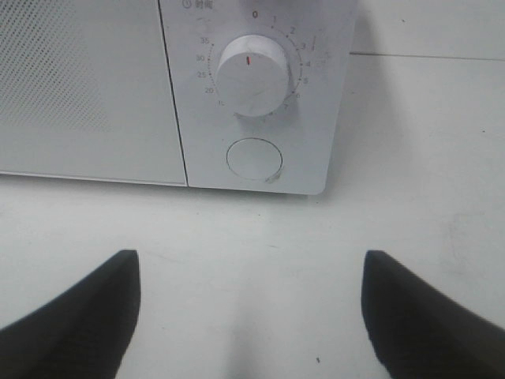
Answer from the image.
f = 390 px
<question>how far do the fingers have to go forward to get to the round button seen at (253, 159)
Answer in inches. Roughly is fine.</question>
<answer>Around 5 in to go.</answer>
